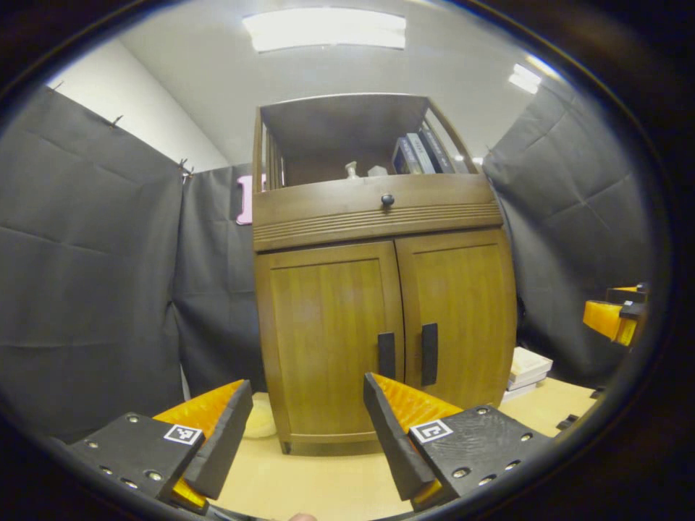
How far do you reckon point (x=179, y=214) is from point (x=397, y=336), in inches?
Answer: Somewhere around 54.4 inches.
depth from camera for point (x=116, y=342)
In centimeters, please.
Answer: About 54.8 centimeters.
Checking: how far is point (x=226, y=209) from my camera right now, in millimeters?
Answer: Looks like 1128 millimeters.
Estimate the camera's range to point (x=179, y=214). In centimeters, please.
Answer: About 110.6 centimeters.
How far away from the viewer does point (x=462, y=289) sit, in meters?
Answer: Depth: 0.437 meters.
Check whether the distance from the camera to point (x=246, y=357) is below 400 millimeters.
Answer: no
